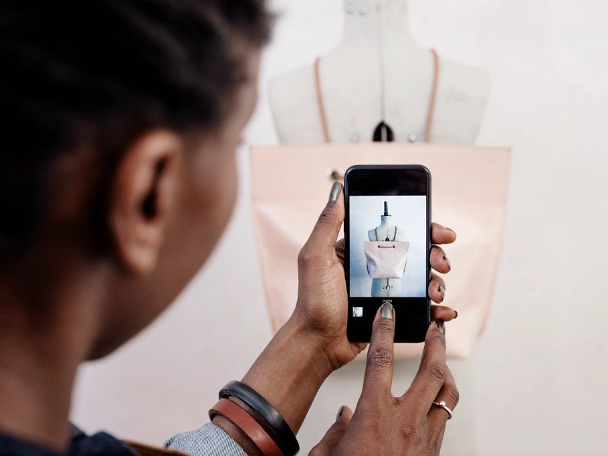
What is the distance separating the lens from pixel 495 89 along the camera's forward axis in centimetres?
109

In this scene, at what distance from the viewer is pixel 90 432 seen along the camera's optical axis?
120cm

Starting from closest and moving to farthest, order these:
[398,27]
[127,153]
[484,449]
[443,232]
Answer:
[127,153]
[443,232]
[398,27]
[484,449]

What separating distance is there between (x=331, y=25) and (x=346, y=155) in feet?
1.52

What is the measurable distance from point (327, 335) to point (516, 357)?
64 centimetres

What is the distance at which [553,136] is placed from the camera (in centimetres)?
109

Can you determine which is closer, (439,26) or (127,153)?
(127,153)

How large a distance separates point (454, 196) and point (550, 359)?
0.51 m

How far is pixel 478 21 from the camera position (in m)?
1.08

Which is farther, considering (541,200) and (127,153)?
(541,200)

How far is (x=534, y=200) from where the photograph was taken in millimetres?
1082

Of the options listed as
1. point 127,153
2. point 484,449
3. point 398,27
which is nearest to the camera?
point 127,153

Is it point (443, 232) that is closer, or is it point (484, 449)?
point (443, 232)

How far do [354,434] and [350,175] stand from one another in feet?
0.85

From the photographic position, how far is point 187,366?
1151 millimetres

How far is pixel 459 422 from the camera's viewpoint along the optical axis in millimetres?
783

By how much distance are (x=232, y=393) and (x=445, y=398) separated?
19cm

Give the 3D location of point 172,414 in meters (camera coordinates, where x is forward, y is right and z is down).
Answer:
(1.16, -0.25, 0.36)

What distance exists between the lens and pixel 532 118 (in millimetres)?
1084

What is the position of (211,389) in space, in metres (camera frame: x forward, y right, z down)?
(1.14, -0.17, 0.31)

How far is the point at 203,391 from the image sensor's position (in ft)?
3.74

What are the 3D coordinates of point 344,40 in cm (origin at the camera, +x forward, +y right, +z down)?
(80, 5, -25)

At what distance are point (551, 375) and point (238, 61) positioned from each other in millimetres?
991
